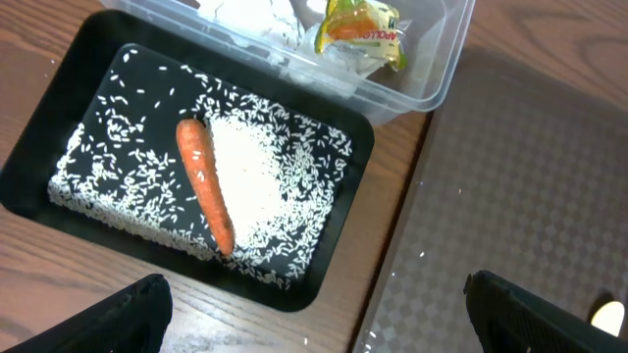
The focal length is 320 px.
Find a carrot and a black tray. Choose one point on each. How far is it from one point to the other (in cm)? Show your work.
Carrot: pixel (204, 186), depth ≈ 28.3 cm
Black tray: pixel (300, 290), depth ≈ 29.8 cm
Offset in the image plane ≈ 13.0 cm
Depth offset = 29.8 − 28.3 = 1.5 cm
Total distance = √(offset in the image plane² + depth offset²) = √(13.0² + 1.5²) = 13.1 cm
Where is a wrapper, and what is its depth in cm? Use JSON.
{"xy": [362, 23], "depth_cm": 30.2}
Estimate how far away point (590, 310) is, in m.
0.35
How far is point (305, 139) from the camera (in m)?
0.32
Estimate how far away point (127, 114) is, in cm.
30.2
